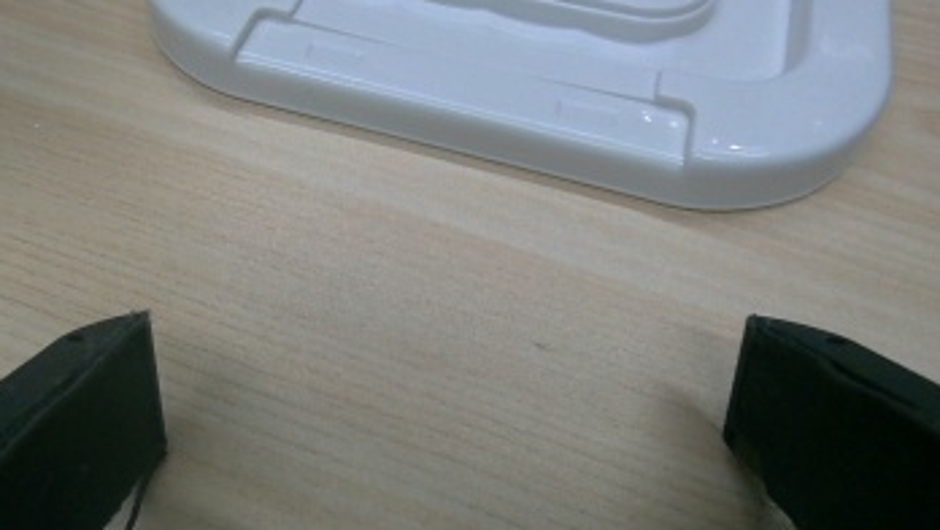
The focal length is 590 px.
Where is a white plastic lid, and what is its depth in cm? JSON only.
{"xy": [671, 85], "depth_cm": 11.7}
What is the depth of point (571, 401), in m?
0.099
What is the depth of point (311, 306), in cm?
10.7
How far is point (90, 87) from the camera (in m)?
0.133
